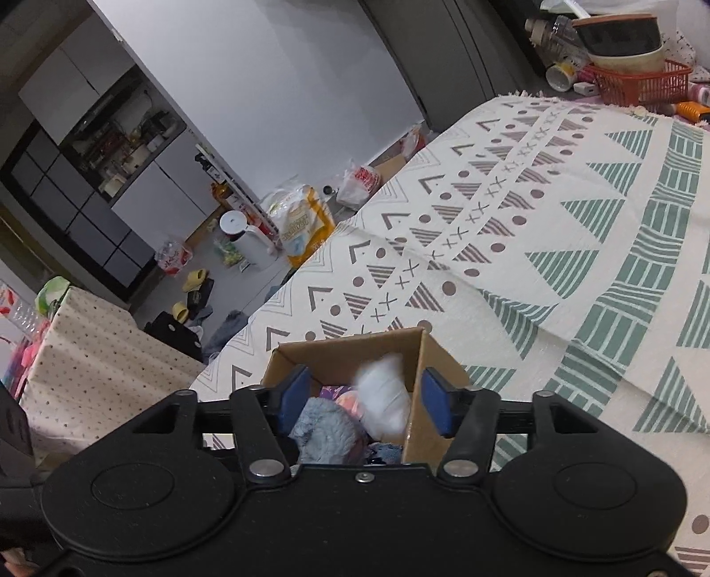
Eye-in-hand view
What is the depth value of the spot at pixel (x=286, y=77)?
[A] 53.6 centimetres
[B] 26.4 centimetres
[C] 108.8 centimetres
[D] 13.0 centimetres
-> C
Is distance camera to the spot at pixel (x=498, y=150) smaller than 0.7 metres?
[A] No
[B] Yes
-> B
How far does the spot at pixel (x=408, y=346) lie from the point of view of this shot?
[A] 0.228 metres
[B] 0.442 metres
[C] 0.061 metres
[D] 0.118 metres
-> A
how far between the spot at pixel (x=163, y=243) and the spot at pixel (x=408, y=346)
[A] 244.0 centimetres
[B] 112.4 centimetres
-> A
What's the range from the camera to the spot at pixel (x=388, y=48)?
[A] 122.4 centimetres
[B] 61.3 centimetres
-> A
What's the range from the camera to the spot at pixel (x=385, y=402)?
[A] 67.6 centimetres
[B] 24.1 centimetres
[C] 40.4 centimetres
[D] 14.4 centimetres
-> B
